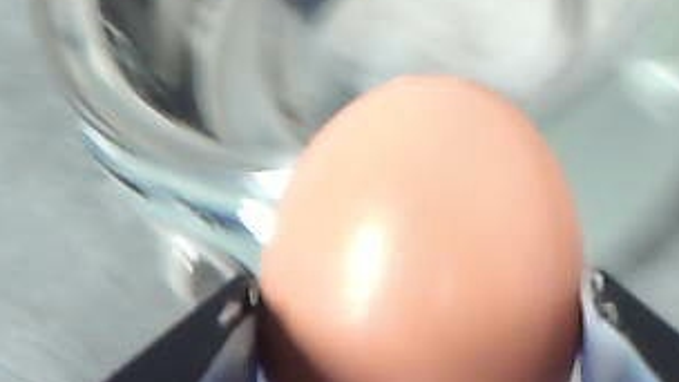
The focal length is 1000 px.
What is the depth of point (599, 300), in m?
0.123
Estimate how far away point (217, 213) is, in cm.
30.8
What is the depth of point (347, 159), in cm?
12.0
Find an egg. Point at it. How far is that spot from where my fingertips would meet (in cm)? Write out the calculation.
Where the fingertips would meet: at (421, 300), depth ≈ 13.4 cm
Egg: at (421, 264), depth ≈ 11.0 cm
Forward = object depth - fingertip depth = 11.0 - 13.4 = -2.4 cm
Right of the fingertips ≈ 0.0 cm
Down from the fingertips ≈ -0.9 cm
Straight-line distance = sqrt(forward^2 + right^2 + down^2) = sqrt((-2.4)^2 + 0.0^2 + (-0.9)^2) = 2.6 cm
